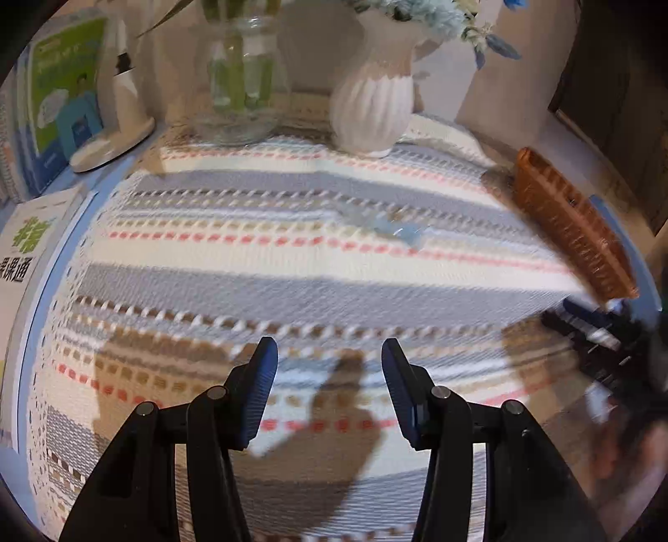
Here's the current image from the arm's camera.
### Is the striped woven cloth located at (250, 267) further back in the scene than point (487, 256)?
No

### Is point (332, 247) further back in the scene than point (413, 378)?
Yes

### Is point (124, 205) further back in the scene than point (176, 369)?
Yes

